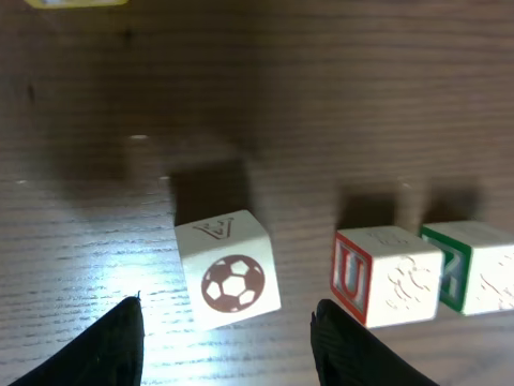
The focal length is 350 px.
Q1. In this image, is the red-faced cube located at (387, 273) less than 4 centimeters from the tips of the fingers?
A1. No.

